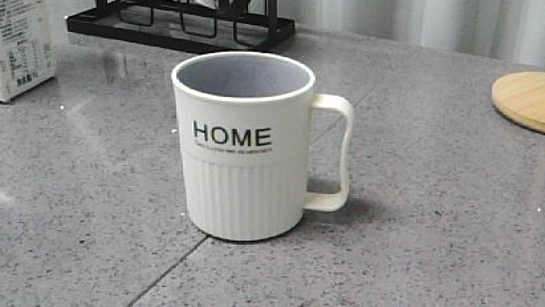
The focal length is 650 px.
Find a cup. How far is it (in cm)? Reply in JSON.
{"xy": [244, 104], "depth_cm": 35.0}
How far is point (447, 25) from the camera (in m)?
0.79
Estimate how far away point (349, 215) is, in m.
0.44
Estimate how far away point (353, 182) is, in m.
0.48
